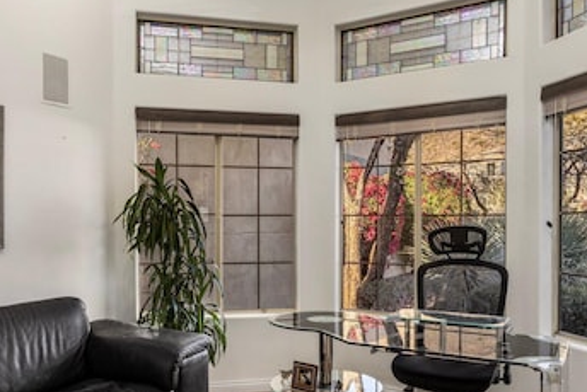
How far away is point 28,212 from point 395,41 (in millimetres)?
2862

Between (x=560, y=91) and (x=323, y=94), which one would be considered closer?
(x=560, y=91)

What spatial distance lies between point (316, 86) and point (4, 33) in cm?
219

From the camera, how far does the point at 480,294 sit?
316cm

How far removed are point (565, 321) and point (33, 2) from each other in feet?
12.7

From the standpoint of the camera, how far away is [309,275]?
4.17 m

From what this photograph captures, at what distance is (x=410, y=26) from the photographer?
13.6 feet

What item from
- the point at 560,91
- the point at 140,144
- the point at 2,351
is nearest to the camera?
the point at 2,351

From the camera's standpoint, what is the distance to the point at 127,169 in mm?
3880

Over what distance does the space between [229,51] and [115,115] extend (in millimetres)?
1011

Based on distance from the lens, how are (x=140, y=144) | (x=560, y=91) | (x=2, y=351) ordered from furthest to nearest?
(x=140, y=144), (x=560, y=91), (x=2, y=351)

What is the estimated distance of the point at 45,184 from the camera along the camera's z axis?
3359 mm

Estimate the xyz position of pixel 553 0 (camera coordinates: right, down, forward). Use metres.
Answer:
(1.63, -1.22, 3.60)

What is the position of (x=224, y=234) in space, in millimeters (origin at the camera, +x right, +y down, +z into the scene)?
(-542, 302, 4115)

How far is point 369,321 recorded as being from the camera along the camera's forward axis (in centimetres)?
308

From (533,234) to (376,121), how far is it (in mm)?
1325

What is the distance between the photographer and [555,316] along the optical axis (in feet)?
11.4

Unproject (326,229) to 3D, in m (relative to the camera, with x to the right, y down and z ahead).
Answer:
(0.25, 0.26, 4.18)

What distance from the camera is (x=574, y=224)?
11.2 feet

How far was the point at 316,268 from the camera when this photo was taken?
13.7 feet

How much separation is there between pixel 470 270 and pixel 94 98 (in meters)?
2.73

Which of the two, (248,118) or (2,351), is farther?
(248,118)

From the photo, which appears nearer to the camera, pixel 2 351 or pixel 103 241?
pixel 2 351
